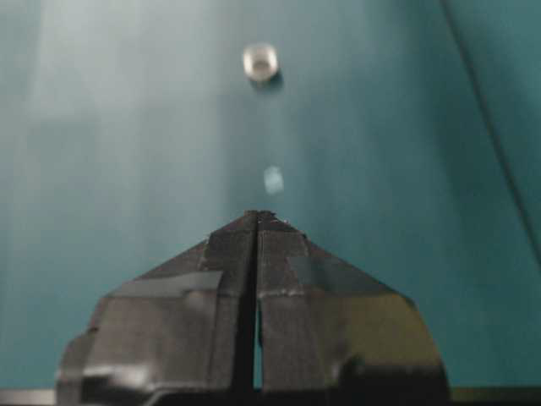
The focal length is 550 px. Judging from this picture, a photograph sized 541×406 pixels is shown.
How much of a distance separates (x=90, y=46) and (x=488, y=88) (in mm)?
298

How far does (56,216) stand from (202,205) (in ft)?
0.332

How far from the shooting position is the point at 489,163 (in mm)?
348

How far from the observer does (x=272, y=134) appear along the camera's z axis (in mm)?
378

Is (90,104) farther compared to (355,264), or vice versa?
(90,104)

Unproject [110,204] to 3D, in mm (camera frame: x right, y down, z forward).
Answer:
(-106, -4, 371)

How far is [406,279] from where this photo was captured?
0.324 metres

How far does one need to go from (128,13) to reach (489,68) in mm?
280

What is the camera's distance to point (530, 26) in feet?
1.271

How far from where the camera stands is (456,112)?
0.367m

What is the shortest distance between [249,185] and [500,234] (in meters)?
0.158

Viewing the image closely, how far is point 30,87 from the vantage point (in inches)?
16.63

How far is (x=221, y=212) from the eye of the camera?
1.174 feet

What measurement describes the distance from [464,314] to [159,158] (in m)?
0.221

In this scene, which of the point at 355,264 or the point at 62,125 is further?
the point at 62,125

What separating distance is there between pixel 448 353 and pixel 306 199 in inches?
4.91

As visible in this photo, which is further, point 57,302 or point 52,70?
point 52,70

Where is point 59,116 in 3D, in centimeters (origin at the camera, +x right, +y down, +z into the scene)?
(-15.4, -7.0, 40.7)

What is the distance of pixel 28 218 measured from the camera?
0.375 metres

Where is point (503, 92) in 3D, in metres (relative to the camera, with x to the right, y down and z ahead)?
(0.158, -0.079, 0.368)

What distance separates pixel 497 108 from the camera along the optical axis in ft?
1.193
